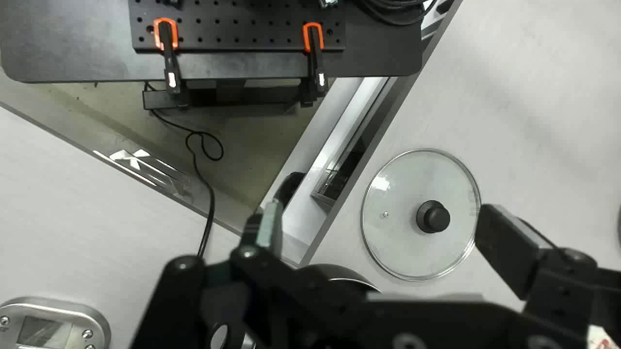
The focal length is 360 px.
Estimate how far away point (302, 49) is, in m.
0.541
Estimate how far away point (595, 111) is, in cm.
74.6
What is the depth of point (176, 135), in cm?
149.0
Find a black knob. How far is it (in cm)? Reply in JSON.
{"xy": [432, 214], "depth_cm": 64.4}
